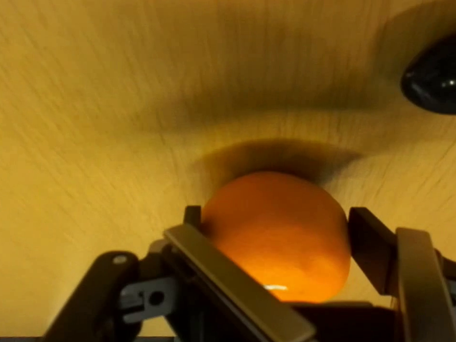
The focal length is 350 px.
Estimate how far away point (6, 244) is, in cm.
27.6
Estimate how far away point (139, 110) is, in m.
0.15
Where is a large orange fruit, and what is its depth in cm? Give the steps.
Position in the image: (272, 217)
Edges: (227, 183), (345, 280)
Apparent size = sqrt((345 - 227)^2 + (280 - 183)^2) = 153 px
Physical size: about 6.3 cm
Distance = focal length * physical size / apparent size = 350 * 6.3 / 153 = 14.4 cm
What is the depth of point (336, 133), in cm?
15.4
